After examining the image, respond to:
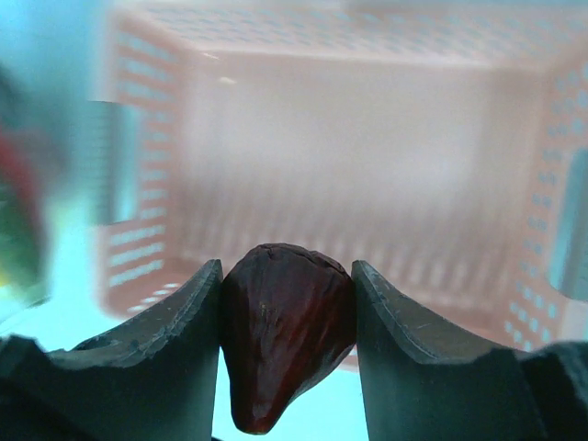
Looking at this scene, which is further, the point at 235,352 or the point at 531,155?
the point at 531,155

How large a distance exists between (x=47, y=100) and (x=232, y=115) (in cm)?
17.6

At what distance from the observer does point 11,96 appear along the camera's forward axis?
1.041 feet

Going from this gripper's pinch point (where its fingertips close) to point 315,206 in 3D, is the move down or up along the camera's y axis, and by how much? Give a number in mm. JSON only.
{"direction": "up", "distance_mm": 29}

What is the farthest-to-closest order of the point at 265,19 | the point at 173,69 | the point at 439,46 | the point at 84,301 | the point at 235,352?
the point at 84,301, the point at 173,69, the point at 439,46, the point at 265,19, the point at 235,352

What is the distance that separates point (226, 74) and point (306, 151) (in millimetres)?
88

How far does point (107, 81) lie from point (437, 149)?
22.7 cm

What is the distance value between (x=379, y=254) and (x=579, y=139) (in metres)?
0.14

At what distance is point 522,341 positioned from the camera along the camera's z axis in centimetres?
24.7

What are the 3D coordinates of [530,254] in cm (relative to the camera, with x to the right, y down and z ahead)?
(15.2, 2.2, 25.2)

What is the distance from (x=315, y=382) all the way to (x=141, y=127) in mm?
238

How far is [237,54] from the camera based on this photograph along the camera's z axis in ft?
1.00

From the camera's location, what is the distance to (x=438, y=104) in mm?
280

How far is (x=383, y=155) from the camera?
0.960ft

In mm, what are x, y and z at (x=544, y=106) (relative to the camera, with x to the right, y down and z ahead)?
(167, -77, 263)

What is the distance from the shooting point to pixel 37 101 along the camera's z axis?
1.149 feet

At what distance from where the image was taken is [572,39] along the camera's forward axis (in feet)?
0.70

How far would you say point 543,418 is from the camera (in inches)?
1.57

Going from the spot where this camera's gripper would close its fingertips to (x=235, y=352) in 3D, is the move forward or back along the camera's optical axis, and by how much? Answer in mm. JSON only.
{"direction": "back", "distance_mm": 39}

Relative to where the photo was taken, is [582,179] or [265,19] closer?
[582,179]

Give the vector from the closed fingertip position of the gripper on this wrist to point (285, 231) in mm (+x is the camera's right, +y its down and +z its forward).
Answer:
(-6, -9, 167)

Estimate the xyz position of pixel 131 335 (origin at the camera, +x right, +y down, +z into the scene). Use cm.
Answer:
(-3.2, 2.3, 7.7)

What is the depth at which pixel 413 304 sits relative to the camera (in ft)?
0.32

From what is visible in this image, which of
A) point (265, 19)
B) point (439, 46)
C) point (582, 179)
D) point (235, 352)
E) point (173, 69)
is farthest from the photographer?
point (173, 69)

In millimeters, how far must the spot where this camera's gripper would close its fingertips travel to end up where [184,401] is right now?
74

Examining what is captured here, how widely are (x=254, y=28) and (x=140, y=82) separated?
8.8 cm
